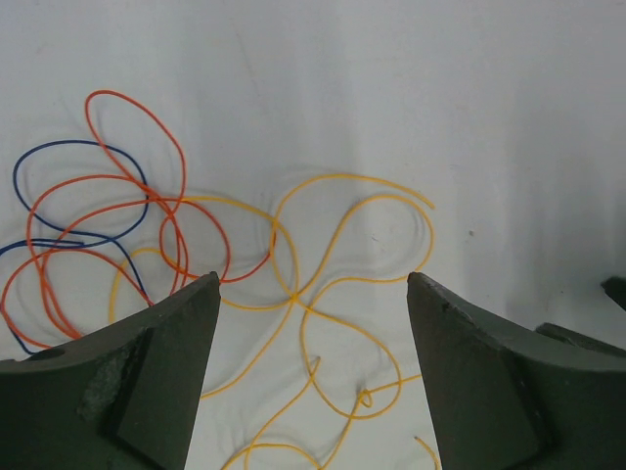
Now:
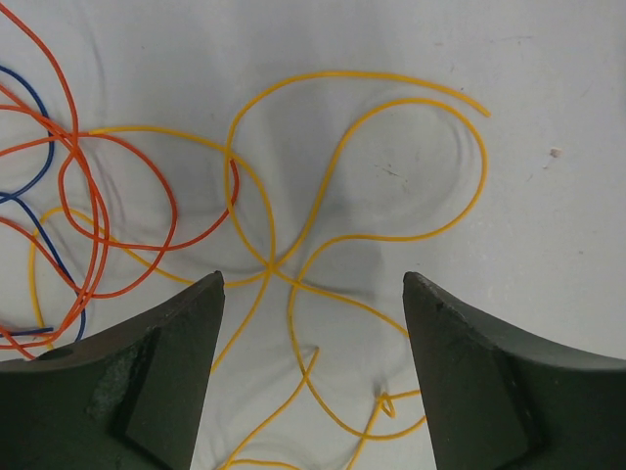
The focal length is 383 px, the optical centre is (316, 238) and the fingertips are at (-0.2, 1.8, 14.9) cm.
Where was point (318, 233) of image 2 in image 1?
[326, 276]
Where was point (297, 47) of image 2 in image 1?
[323, 157]
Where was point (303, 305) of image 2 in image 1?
[312, 326]
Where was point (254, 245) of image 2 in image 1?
[284, 282]
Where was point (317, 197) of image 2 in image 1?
[327, 252]
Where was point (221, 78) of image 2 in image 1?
[272, 172]
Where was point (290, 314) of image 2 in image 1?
[302, 332]
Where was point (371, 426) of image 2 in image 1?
[354, 413]
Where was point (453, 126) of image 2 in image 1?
[413, 213]
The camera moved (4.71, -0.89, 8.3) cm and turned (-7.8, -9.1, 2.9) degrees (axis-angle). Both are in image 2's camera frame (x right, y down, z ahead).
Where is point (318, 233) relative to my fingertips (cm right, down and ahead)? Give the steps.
Same point in image 1: (326, 276)
Lens distortion: small
With the camera's turn undone = (326, 276) rotated by (7.8, 9.1, -2.9) degrees = (388, 222)
Shift in x = 388 - 318 = 70 px
Pixels from centre = 388 - 316 = 72 px
Depth = (focal length * move right - pixels from centre * move ahead) / shift = (383 * 4.71 - 72 * 8.3) / 70 = (1803.93 - 597.6) / 70 = 1206.33 / 70 = 17.2 cm
Right of the camera = (x - centre x) * depth / focal length = (318 - 316) * 17.2 / 383 = 0.1 cm
Down from the camera = (y - centre y) * depth / focal length = (233 - 238) * 17.2 / 383 = -0.2 cm
From the fingertips = (right, down, depth) - fingertips = (0.1, -0.2, 17.2) - (-0.2, 1.8, 14.9) = (0.3, -2.0, 2.3) cm
Between the fingers? no
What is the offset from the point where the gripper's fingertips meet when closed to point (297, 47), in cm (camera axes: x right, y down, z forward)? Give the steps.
Same point in image 1: (323, 157)
Lens distortion: small
With the camera's turn undone = (323, 157) rotated by (7.8, 9.1, -2.9) degrees = (380, 97)
Shift in x = 380 - 297 = 83 px
Pixels from centre = 380 - 316 = 64 px
Depth = (focal length * move right - pixels from centre * move ahead) / shift = (383 * 4.71 - 64 * 8.3) / 83 = (1803.93 - 531.2) / 83 = 1272.73 / 83 = 15.3 cm
Right of the camera = (x - centre x) * depth / focal length = (297 - 316) * 15.3 / 383 = -0.8 cm
Down from the camera = (y - centre y) * depth / focal length = (47 - 238) * 15.3 / 383 = -7.6 cm
From the fingertips = (right, down, depth) - fingertips = (-0.8, -7.6, 15.3) - (-0.2, 1.8, 14.9) = (-0.6, -9.4, 0.4) cm
Between the fingers? no
